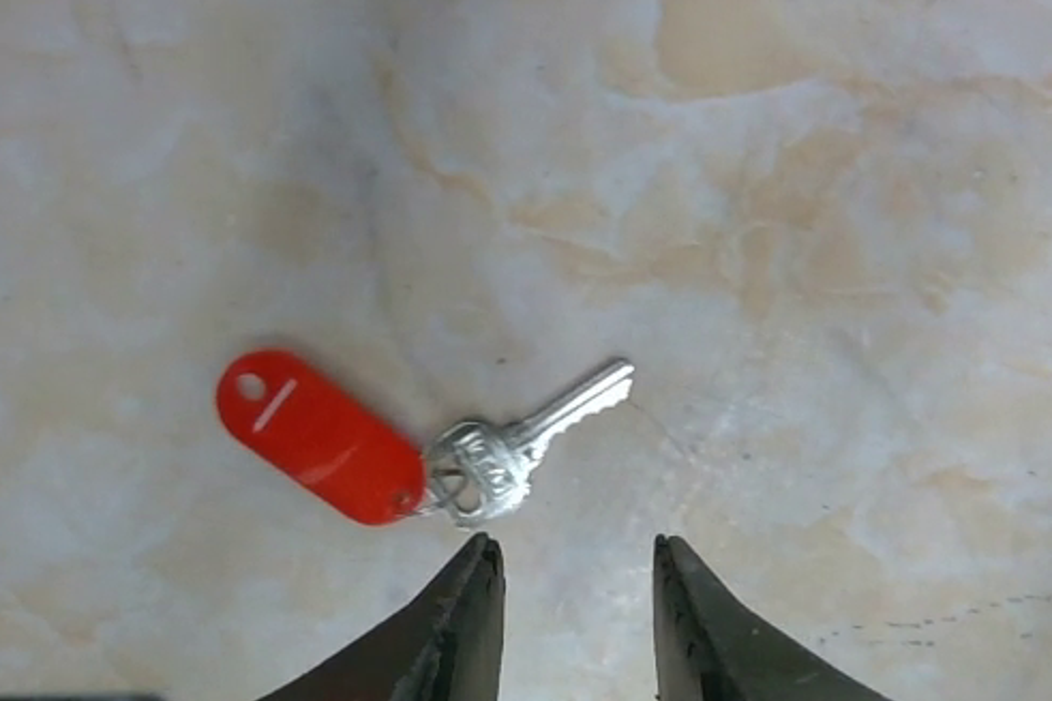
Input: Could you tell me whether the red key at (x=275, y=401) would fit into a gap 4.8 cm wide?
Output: yes
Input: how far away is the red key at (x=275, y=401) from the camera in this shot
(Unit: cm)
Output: 17.5 cm
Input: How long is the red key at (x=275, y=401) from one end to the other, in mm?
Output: 48 mm
